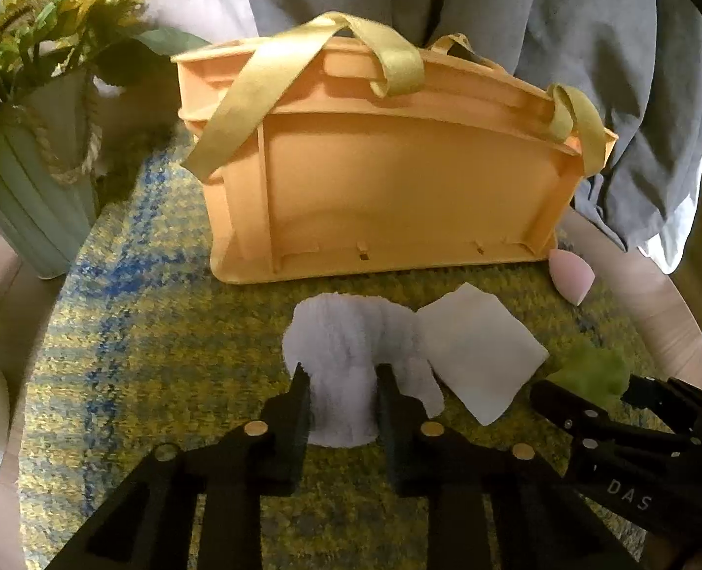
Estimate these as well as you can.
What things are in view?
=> Orange bin with ribbons, white cloths, pink object, green object, potted plant, checked fabric, grey curtain, black grippers
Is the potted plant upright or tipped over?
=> Upright
How much more remote from the camera is the point at (315, 229) than the point at (408, 401) in mm?
=> 86
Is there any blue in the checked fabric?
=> Yes, blue stripes
The point near (347, 346) and the orange basket near (387, 187): which one is nearer to the camera?
=> point near (347, 346)
In this image, which is closer: the point at (154, 111) or the folded white cloth near (476, 351)?
=> folded white cloth near (476, 351)
If you measured straight from the point at (388, 204) to the orange basket near (387, 187) with a ruler, what would you get in mm?
=> 12
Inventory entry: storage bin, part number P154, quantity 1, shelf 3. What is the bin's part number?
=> The bin's part number is P154.
